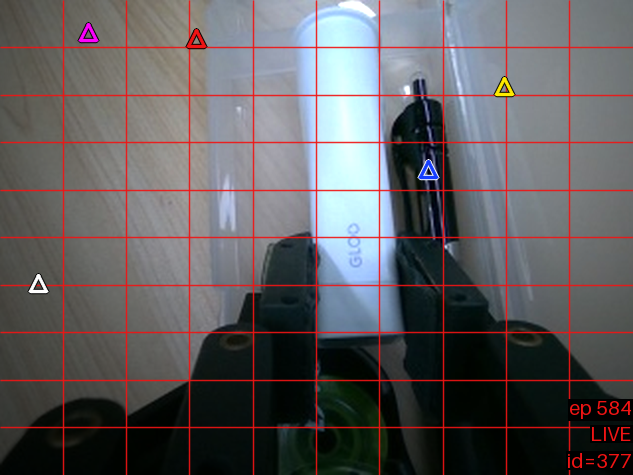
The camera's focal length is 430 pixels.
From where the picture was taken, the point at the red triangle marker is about 15.1 cm away.
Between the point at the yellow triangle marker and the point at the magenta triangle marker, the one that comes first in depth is the point at the yellow triangle marker.
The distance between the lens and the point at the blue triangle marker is 12.4 cm.
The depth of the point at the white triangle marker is 13.7 cm.
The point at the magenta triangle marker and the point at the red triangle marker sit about 4.2 cm from each other.
